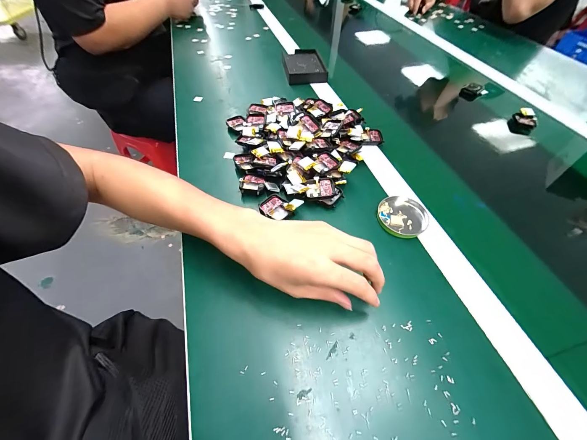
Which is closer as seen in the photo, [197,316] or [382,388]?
[382,388]

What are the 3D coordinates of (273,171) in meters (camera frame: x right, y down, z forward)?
(-0.029, -0.072, 0.367)

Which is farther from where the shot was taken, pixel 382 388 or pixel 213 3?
pixel 213 3

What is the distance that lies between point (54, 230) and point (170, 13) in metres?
0.82

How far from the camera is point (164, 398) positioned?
281 millimetres

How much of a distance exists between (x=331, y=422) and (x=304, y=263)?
0.464 feet

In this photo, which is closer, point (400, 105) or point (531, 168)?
point (531, 168)

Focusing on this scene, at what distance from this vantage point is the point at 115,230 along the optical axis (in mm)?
1165

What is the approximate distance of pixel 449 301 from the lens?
281 millimetres

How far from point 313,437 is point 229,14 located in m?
1.10

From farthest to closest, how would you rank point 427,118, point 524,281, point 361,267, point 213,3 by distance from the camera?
point 427,118 → point 213,3 → point 524,281 → point 361,267

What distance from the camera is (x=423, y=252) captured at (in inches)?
12.48

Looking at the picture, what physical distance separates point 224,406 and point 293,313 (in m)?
0.10

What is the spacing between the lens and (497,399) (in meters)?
0.23

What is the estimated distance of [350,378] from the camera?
0.778 feet

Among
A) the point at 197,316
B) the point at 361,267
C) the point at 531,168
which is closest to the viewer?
the point at 361,267

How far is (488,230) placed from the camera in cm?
36.5

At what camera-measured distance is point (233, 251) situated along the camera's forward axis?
0.795ft

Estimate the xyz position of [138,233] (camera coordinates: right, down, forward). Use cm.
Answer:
(-72.3, 6.4, 117.2)

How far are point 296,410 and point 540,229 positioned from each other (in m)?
0.93

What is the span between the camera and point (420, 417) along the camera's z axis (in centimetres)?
22.0

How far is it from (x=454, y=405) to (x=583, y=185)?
63.8 centimetres

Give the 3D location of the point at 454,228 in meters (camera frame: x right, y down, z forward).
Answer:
(0.257, 0.014, 0.402)
